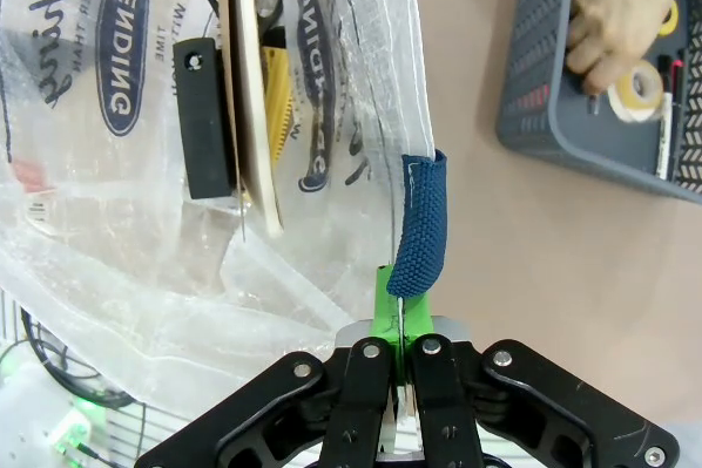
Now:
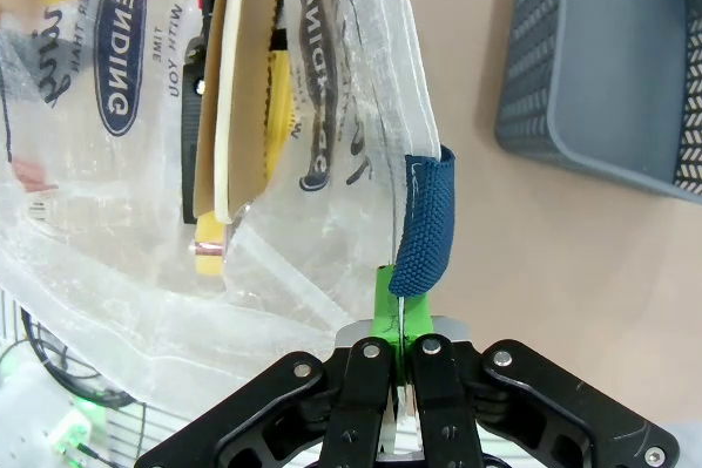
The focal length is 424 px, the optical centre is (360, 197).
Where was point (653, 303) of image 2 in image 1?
[654, 302]
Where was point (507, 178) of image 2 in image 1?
[510, 178]
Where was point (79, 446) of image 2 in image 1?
[79, 446]
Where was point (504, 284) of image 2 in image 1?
[506, 283]
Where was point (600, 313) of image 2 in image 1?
[602, 313]
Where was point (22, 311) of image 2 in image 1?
[22, 311]
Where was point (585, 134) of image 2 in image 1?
[587, 134]
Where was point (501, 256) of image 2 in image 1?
[504, 255]
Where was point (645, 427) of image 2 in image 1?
on the gripper
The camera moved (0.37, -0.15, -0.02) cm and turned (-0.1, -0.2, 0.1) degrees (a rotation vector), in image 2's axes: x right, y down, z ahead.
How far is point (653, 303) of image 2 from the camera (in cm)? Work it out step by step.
Same point in image 1: (654, 302)
Lens distortion: too large to triangulate
Depth ~ 36.7 cm
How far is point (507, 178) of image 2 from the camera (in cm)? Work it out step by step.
Same point in image 1: (510, 178)
Lens distortion: small
Corrected for the turn = (510, 178) rotated by (0.1, 0.2, -0.1) degrees = (512, 177)
Disparity in x = 512 - 507 = 5 px, too small to triangulate
Depth ~ 35.3 cm
